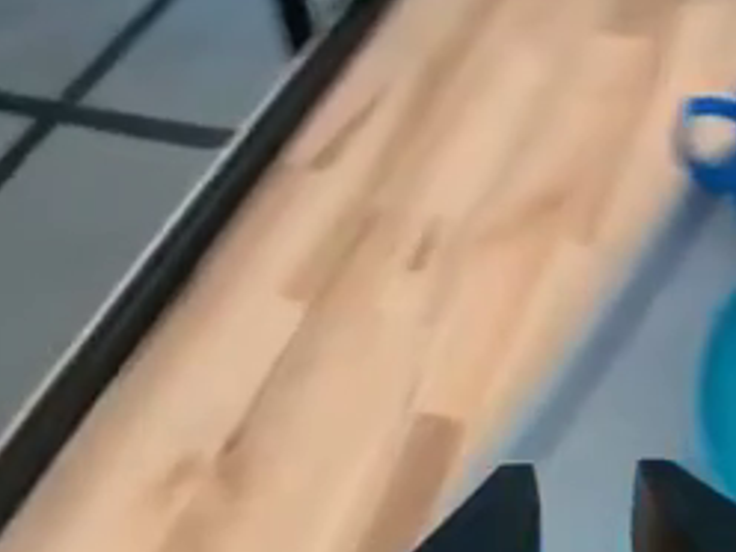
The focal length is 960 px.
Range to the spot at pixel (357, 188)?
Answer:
The spot at pixel (357, 188) sits about 68.4 cm away.
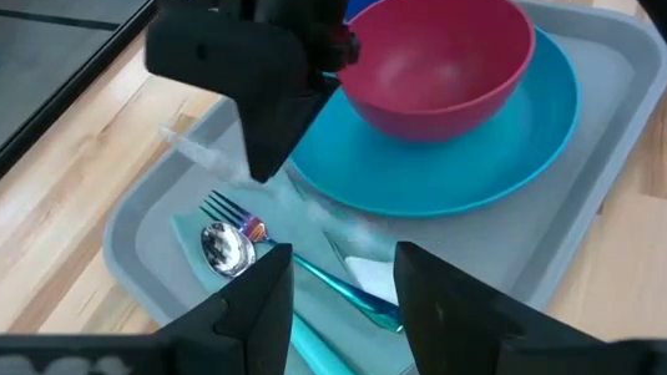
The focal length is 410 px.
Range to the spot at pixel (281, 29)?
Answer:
The spot at pixel (281, 29) sits about 15.5 cm away.
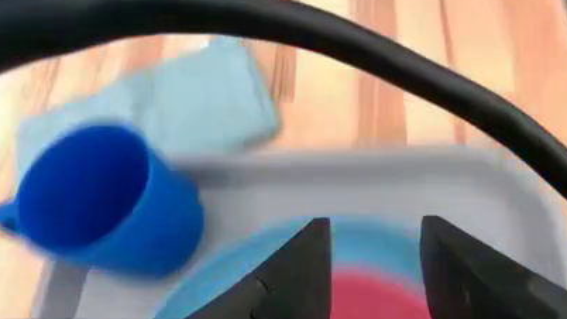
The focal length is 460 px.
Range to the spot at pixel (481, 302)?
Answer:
The spot at pixel (481, 302) sits about 6.9 cm away.
